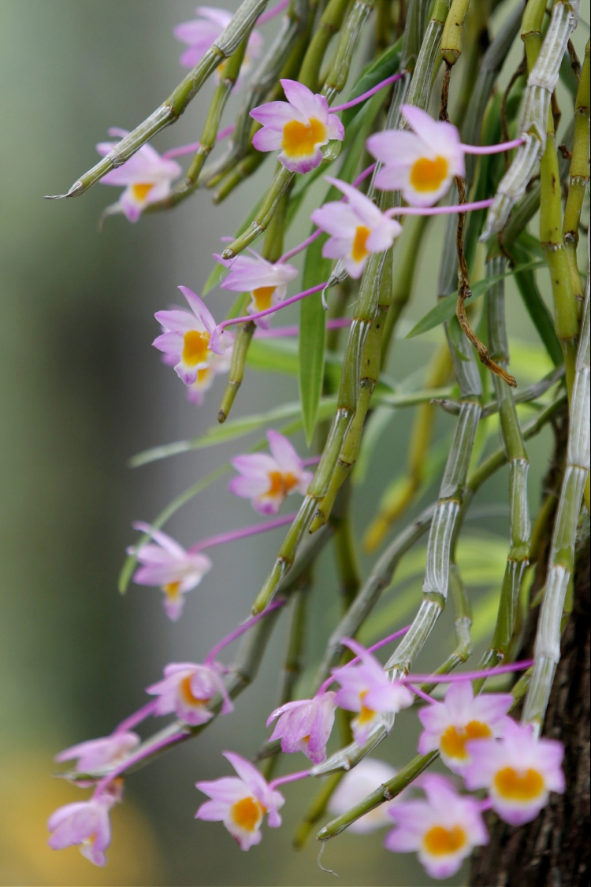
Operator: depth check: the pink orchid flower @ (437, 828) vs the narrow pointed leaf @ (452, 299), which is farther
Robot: the narrow pointed leaf
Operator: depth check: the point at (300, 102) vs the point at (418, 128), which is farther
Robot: the point at (300, 102)
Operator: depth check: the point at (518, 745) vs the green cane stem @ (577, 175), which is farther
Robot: the green cane stem @ (577, 175)
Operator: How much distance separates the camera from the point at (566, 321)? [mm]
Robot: ~398 millimetres
